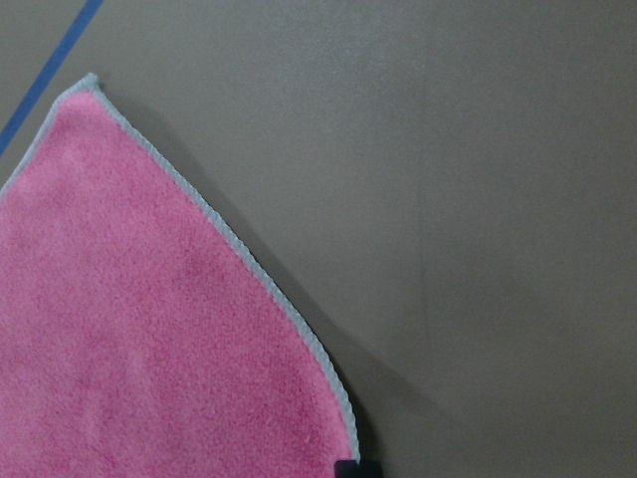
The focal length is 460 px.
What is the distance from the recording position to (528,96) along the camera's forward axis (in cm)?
17.2

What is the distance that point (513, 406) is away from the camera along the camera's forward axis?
6.49 inches

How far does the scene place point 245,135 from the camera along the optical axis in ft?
0.698

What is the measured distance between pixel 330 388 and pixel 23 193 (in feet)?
0.654

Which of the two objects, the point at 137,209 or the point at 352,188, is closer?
the point at 352,188

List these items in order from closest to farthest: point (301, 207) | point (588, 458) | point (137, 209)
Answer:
point (588, 458), point (301, 207), point (137, 209)

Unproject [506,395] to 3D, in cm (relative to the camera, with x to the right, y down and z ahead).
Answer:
(6.8, 5.7, 16.6)

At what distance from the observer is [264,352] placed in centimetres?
19.5

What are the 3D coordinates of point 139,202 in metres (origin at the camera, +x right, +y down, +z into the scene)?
(-0.088, -0.017, 0.225)

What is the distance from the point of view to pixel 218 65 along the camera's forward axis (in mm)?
221

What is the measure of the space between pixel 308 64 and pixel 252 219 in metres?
0.074

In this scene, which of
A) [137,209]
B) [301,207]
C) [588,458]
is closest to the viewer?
[588,458]

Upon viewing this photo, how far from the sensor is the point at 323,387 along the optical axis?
0.608ft

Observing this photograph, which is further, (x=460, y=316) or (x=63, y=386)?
(x=63, y=386)

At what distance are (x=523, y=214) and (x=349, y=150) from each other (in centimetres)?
7.3

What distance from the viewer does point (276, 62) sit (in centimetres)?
21.1

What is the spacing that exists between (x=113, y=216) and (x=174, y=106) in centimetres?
6.3

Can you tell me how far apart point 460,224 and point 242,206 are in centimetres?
9.5

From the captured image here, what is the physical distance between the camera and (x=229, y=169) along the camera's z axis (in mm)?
214

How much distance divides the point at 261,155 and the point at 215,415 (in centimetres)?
11.6

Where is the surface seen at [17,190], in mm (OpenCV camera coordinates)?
(-167, -26, 254)

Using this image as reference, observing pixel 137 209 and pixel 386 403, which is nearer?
pixel 386 403

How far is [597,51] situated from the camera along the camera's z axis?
0.165 meters
